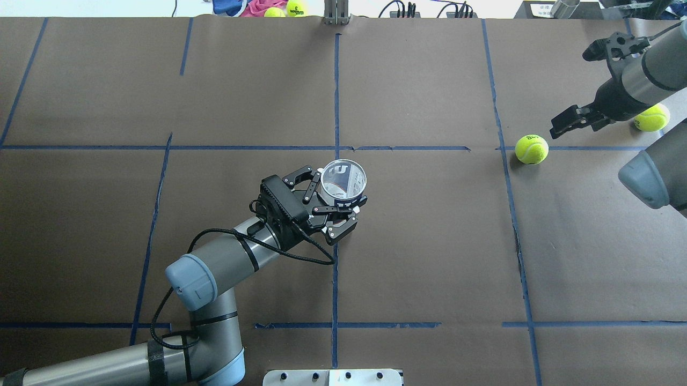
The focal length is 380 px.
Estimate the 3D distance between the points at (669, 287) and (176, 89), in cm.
121.1
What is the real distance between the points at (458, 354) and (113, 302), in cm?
70.1
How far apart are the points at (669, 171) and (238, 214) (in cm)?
75.5
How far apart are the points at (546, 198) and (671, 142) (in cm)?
35.7
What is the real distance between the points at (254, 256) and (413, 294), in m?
0.38
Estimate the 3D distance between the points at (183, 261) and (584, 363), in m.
0.77
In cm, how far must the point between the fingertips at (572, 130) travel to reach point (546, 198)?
17.2
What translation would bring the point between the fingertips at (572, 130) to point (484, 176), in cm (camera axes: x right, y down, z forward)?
-12.9, 8.6, 12.6
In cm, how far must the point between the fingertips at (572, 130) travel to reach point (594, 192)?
20.4
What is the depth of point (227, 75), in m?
0.97
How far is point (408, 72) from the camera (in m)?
0.98
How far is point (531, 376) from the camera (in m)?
0.73
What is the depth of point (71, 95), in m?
0.94
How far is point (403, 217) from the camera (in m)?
0.84
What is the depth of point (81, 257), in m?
0.80
